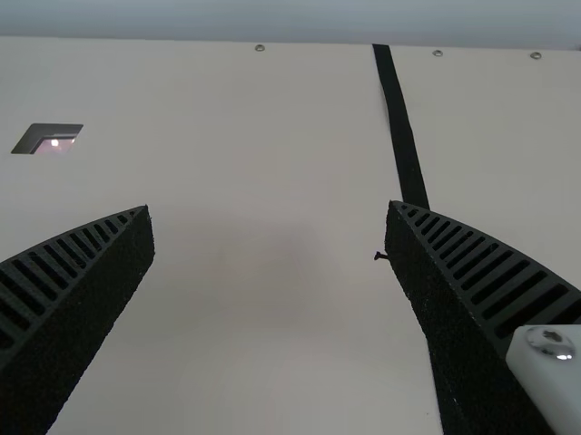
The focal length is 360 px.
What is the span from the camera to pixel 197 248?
0.31 metres

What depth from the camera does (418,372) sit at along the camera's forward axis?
252 mm

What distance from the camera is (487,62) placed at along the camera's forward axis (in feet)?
1.61

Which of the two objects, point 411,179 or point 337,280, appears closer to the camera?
point 337,280

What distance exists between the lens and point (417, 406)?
0.783 feet

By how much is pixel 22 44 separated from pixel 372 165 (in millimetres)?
537

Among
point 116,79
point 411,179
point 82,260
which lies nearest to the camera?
point 82,260

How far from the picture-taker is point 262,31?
1.806 feet

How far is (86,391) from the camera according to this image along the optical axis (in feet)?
0.80

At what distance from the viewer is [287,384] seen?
0.809 feet

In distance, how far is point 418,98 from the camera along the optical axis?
44.0cm

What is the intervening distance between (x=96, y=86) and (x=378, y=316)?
0.44 metres

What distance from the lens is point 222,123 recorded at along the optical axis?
0.41 m

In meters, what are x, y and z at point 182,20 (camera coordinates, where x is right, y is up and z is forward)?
(-0.166, 0.302, 0.542)

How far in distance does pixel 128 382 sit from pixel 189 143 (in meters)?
0.24

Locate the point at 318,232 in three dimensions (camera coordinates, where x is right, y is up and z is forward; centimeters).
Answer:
(2.4, -1.4, 32.2)

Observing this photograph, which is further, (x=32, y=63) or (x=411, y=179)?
(x=32, y=63)

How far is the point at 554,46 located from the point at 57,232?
0.71 metres

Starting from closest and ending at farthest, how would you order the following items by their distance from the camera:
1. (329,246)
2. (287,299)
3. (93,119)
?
(287,299) < (329,246) < (93,119)

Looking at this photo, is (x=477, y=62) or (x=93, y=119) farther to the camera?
(x=477, y=62)

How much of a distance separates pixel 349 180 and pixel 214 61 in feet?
0.91

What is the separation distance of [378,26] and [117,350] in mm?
545

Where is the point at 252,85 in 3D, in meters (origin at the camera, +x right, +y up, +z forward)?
(-0.049, 0.169, 0.455)
